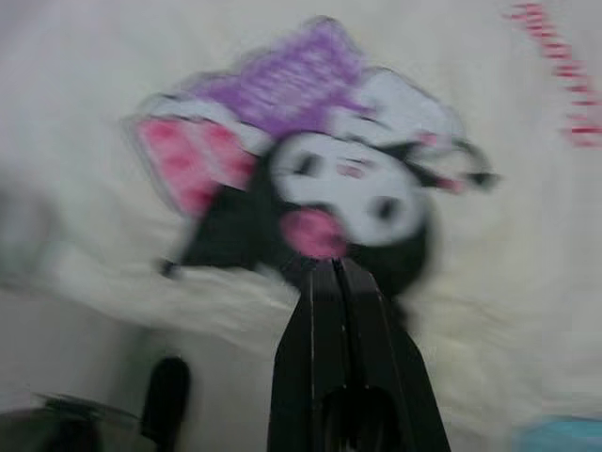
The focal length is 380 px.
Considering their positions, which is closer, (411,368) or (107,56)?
(411,368)

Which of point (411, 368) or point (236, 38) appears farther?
point (236, 38)

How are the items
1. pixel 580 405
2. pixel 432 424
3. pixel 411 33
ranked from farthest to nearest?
pixel 411 33
pixel 580 405
pixel 432 424

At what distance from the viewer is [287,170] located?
28.9 centimetres

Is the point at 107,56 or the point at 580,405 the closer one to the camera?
the point at 580,405

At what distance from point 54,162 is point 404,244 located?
28.5 cm

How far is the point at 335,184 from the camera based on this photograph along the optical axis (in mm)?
284

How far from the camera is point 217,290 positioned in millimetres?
304

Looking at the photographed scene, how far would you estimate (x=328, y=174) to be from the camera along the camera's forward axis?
286mm

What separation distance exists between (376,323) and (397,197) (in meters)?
0.214

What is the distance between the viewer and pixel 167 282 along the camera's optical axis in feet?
1.032

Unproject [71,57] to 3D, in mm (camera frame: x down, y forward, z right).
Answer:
(-144, 333, -201)

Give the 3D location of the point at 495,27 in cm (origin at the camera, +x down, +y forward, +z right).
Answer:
(-16.6, 32.5, 16.5)

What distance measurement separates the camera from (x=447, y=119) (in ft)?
0.972

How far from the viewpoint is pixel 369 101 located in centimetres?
30.3

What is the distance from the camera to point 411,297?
0.271 m

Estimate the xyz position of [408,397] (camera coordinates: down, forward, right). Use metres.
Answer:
(0.030, 0.065, 0.018)

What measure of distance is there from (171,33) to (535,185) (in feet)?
1.057

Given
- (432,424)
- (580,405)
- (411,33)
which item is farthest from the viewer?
(411,33)

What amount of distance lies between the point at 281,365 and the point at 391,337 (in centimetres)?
2.2

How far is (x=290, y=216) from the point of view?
0.922 feet

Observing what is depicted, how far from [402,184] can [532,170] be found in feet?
0.322

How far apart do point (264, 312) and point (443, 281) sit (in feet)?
0.441
